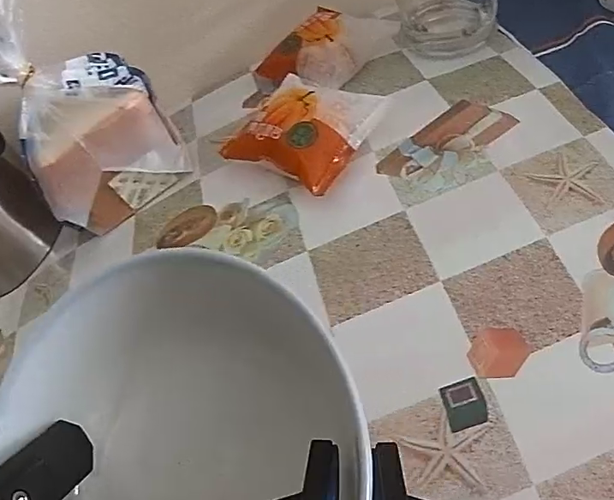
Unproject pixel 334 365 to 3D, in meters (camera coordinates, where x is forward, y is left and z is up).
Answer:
(0.114, -0.006, -0.025)

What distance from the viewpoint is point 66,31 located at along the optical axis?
0.445m

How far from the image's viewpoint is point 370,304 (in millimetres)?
293

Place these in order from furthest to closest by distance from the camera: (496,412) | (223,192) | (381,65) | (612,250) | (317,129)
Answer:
(381,65) > (223,192) > (317,129) > (612,250) > (496,412)

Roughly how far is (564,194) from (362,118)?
146 mm

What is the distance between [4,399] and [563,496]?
0.224m

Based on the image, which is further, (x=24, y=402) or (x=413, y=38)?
(x=413, y=38)

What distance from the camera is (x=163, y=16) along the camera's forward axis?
464 mm

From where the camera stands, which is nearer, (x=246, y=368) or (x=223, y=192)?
(x=246, y=368)

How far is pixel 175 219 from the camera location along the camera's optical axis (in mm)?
408

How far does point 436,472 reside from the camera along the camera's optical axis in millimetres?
224

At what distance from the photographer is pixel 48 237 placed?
0.467m

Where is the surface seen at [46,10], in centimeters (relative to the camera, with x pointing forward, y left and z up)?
(42.3, 24.9, 23.5)

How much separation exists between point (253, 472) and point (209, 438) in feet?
0.058

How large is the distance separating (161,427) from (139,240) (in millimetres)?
281

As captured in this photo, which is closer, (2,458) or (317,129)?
(2,458)

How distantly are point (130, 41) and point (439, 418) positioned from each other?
1.450ft

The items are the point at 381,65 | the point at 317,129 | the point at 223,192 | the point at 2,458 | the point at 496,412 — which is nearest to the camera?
the point at 2,458

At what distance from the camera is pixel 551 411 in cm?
21.9

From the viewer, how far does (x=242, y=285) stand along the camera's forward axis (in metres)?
0.133

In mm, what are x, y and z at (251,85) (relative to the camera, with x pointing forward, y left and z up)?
(491, 55, 160)

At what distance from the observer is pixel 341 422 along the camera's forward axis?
4.50 inches

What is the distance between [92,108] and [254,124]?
0.125 metres
